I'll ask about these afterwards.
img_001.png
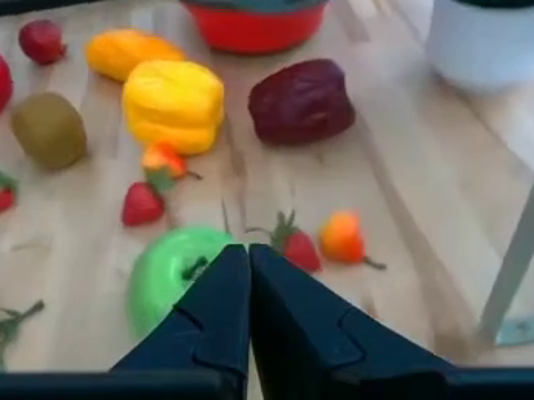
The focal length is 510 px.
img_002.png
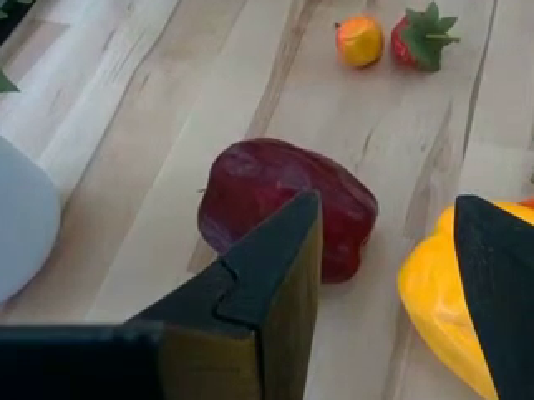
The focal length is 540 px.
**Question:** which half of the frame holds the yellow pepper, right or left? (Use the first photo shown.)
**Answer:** Left.

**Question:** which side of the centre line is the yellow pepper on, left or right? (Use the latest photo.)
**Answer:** Right.

